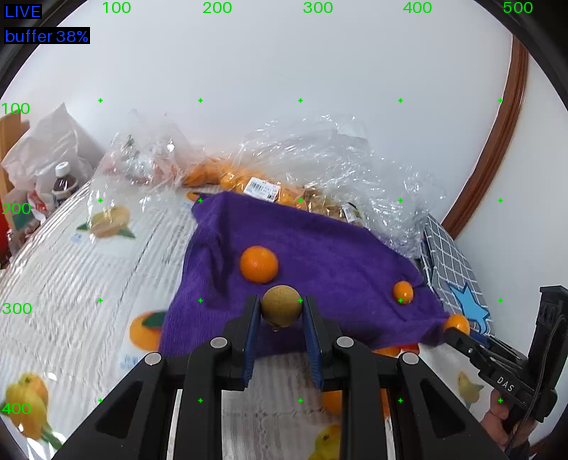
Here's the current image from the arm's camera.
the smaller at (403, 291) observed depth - 27.5cm
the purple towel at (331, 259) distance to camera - 31.6cm
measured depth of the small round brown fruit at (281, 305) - 11.3cm
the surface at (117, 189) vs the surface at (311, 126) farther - The surface at (311, 126)
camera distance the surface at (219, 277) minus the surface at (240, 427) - 9.0cm
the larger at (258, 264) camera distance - 21.7cm
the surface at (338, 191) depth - 41.1cm
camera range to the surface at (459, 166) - 47.7cm
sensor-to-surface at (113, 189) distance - 22.1cm
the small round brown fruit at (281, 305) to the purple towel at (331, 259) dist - 21.7cm
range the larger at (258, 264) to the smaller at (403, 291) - 21.3cm
